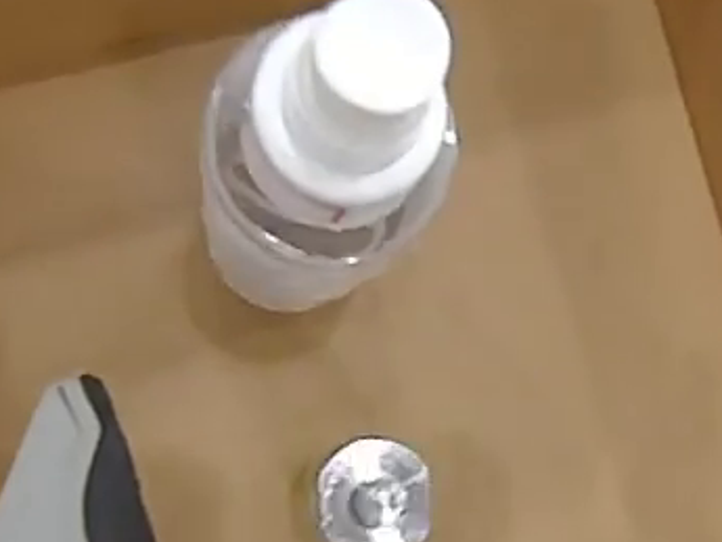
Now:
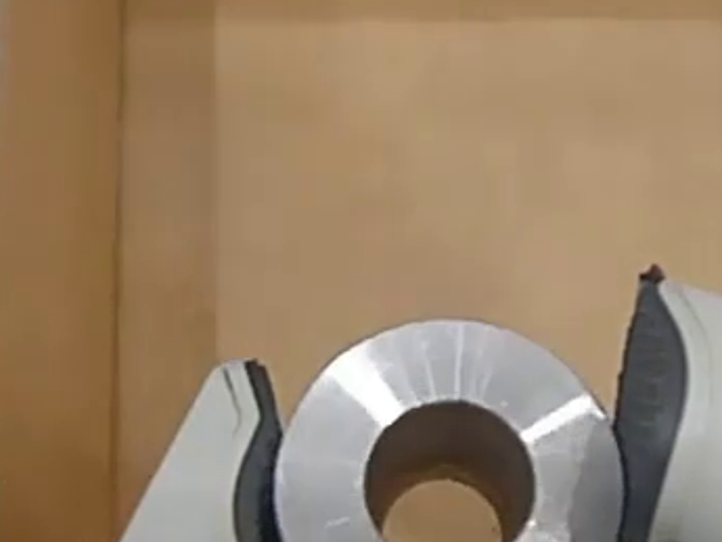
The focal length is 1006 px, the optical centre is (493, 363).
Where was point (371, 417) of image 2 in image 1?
out of view
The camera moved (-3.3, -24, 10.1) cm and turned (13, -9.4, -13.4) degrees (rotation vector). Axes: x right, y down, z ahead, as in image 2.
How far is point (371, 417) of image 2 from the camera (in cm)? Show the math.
In image 1: out of view, so can't triangulate
Estimated depth ≈ 11.2 cm
